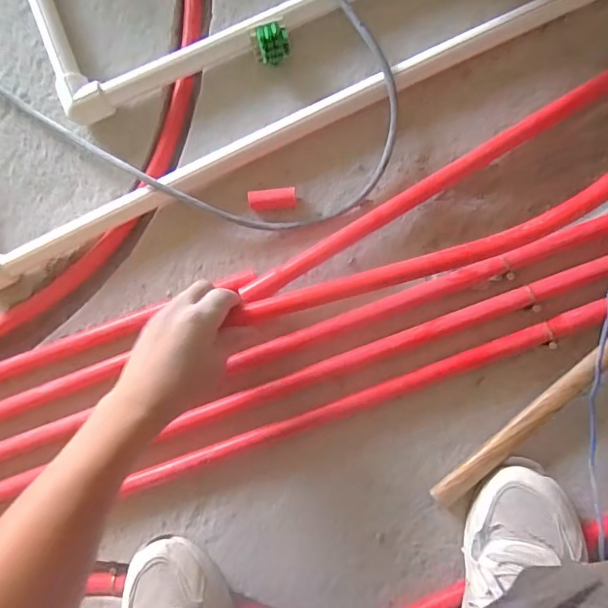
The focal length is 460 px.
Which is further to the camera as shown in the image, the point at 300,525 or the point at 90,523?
the point at 300,525

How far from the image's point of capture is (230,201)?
51.6cm

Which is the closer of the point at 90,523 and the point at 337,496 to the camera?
the point at 90,523

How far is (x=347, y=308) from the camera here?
509 millimetres

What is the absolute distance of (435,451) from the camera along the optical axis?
50.9 cm

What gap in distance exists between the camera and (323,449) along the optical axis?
1.702 ft

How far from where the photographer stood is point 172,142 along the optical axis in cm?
53.9

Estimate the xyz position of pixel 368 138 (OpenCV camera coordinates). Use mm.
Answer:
(70, -181, 507)

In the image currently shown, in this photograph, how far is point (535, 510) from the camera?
0.452m

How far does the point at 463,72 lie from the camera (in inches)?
20.12

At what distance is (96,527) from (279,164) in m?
0.387

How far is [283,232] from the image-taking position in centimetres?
52.0

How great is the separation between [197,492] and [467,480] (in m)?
0.293

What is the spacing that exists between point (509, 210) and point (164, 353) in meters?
0.406

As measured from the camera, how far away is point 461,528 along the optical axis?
50.8 cm

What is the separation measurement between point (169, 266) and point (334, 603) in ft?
1.376

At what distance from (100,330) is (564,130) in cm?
57.6

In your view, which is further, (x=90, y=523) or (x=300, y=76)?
(x=300, y=76)

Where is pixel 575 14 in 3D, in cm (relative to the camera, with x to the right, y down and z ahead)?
(29.9, -31.9, 50.9)

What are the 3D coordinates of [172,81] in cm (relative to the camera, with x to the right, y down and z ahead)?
(-15.3, -25.7, 53.5)

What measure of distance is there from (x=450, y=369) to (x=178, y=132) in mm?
410
